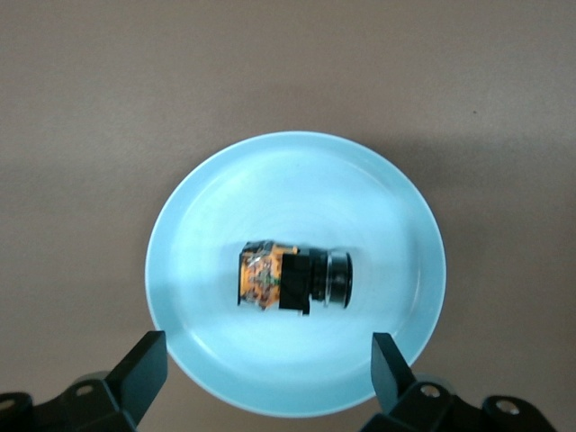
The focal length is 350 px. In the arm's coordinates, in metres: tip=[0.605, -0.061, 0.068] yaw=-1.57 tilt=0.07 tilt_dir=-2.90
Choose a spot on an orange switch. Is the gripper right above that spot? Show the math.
Orange switch: pixel (292, 280)
Spot straight below the gripper: (272, 313)
Gap right in the image ~ 0.013 m
Gap up in the image ~ 0.021 m
Image right, in the arm's axes = (cos(yaw), sin(yaw)) = (cos(-1.57), sin(-1.57)) = (0.001, -1.000)
Image up, in the arm's axes = (-sin(yaw), cos(yaw)) = (1.000, 0.001)
Move = gap right * image right + gap up * image up = 0.013 * (0.001, -1.000) + 0.021 * (1.000, 0.001) = (0.021, -0.013) m
New position = tip + move = (0.605, -0.061) + (0.021, -0.013) = (0.626, -0.074) m
Distance to move = sqrt(0.021**2 + (-0.013)**2) = 0.025 m
Lined up (within 0.02 m)? 0.025 >= 0.02, so no
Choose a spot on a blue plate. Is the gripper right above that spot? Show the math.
Blue plate: pixel (360, 189)
Spot straight below the gripper: (272, 313)
Gap right in the image ~ 0.056 m
Gap up in the image ~ 0.072 m
Image right, in the arm's axes = (cos(yaw), sin(yaw)) = (cos(-1.57), sin(-1.57)) = (0.001, -1.000)
Image up, in the arm's axes = (-sin(yaw), cos(yaw)) = (1.000, 0.001)
Move = gap right * image right + gap up * image up = 0.056 * (0.001, -1.000) + 0.072 * (1.000, 0.001) = (0.072, -0.056) m
New position = tip + move = (0.605, -0.061) + (0.072, -0.056) = (0.677, -0.117) m
Distance to move = sqrt(0.072**2 + (-0.056)**2) = 0.091 m
Lined up (within 0.02 m)? 0.091 >= 0.02, so no
